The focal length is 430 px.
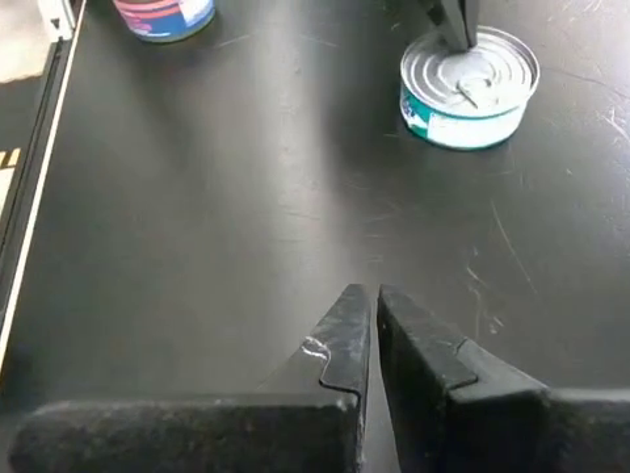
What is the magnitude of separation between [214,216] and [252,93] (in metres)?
0.112

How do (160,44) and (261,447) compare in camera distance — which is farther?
(160,44)

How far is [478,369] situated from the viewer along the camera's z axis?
62 mm

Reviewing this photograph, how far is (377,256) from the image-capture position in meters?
0.244

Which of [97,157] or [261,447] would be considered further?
[97,157]

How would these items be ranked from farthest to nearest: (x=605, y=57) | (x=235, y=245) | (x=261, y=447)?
(x=605, y=57) > (x=235, y=245) > (x=261, y=447)

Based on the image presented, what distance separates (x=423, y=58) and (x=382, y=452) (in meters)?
0.229

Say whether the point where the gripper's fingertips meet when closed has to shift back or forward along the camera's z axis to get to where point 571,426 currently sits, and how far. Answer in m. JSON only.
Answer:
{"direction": "back", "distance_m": 0.075}

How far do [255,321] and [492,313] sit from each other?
0.416 feet

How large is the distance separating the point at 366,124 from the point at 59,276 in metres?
0.220

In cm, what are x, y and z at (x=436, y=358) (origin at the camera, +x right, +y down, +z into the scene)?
(1.9, 1.9, 6.6)

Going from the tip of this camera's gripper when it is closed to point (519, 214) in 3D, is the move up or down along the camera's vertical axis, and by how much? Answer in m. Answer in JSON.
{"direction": "up", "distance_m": 0.030}

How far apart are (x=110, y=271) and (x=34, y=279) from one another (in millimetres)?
48

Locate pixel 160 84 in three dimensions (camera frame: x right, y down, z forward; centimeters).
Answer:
(-12.4, -12.3, 34.9)

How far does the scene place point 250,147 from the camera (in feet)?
0.985

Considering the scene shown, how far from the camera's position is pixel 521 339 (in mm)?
209

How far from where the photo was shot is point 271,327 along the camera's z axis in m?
0.232

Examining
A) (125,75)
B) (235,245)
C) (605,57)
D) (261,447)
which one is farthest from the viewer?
(125,75)

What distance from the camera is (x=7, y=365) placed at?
0.242m

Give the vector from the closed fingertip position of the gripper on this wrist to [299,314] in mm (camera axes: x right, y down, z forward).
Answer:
(-25, 25, 124)

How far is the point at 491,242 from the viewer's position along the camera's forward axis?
0.782 ft

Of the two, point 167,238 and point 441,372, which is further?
point 167,238

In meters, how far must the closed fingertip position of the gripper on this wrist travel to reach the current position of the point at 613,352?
0.163

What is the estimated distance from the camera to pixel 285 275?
24.6 cm

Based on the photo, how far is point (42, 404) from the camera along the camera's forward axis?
22.9cm

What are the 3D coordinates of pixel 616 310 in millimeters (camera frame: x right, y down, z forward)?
(155, 38, 209)

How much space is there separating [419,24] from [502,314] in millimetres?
253
